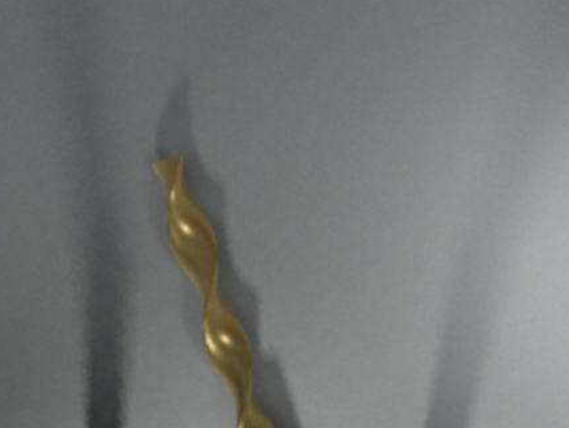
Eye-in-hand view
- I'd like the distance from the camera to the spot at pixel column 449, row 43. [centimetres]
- 13.4cm
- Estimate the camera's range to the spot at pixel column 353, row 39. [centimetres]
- 13.4cm
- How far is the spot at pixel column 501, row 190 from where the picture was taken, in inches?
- 5.3in
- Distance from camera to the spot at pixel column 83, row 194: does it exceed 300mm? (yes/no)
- no
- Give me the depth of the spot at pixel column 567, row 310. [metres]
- 0.137m
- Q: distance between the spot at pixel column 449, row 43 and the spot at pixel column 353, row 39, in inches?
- 0.7in
